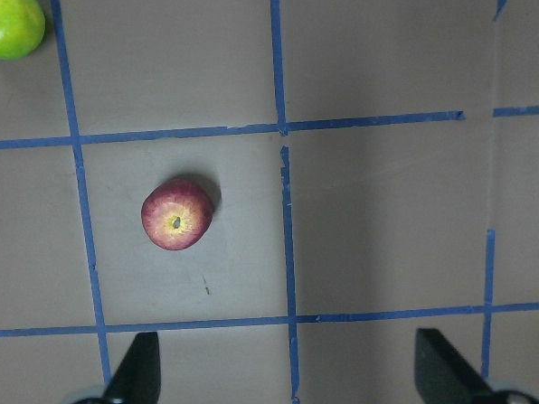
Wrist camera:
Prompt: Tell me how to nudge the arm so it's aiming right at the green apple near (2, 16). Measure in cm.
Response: It needs 25.9 cm left and 19.6 cm up.

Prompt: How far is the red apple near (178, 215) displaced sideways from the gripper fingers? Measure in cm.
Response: Should be 9.1 cm left.

